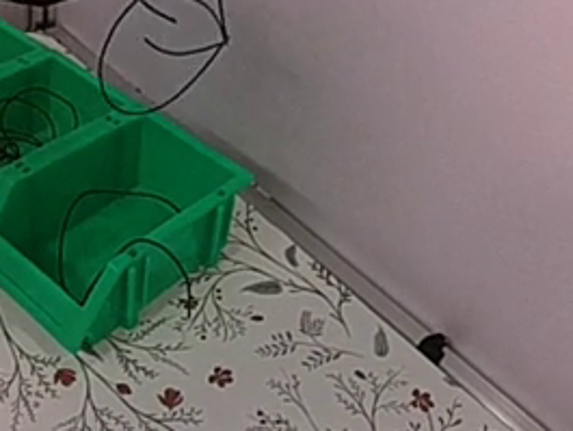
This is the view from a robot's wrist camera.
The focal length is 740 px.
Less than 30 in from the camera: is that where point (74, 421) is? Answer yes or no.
Yes
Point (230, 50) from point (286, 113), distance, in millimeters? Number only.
84
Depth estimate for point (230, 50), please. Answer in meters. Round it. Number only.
0.65
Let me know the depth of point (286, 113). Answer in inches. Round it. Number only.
25
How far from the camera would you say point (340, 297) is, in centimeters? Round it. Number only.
58
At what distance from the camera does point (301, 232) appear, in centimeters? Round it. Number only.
65
